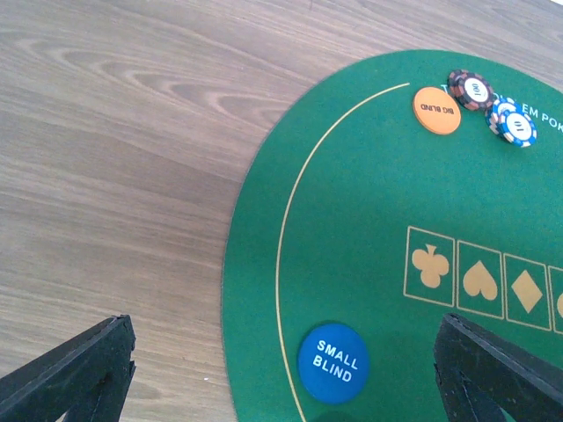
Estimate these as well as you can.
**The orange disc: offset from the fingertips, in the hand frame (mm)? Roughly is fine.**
To get to the orange disc: 143 millimeters right, 23 millimeters up and 256 millimeters forward.

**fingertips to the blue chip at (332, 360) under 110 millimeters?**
No.

